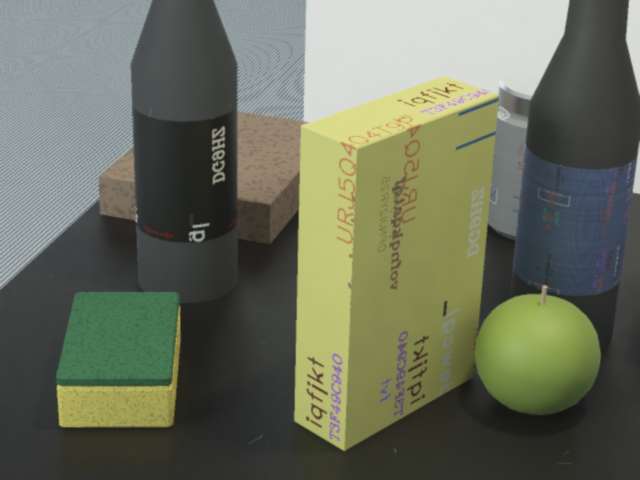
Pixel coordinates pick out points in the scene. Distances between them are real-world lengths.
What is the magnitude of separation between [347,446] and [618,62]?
23.9 centimetres

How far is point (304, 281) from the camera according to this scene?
0.672 m

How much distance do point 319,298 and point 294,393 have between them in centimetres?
8.8

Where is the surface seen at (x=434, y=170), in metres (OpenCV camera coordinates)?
(0.055, -0.033, 0.665)

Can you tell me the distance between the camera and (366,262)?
651mm

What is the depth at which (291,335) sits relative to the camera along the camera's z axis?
790mm

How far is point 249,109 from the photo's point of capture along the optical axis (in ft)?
10.906

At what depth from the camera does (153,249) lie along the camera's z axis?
810 millimetres

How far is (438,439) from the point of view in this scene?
0.703 meters

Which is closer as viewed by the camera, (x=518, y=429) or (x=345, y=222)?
(x=345, y=222)

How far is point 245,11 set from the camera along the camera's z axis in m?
4.005

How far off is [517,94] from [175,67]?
22.7 cm

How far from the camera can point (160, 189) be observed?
0.790 metres

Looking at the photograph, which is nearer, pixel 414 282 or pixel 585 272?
pixel 414 282

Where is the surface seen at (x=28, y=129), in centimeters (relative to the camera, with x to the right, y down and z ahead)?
(-66.5, -25.2, 317.7)

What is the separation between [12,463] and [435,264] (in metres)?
0.228

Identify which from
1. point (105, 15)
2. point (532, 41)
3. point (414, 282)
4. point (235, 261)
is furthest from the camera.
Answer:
point (105, 15)
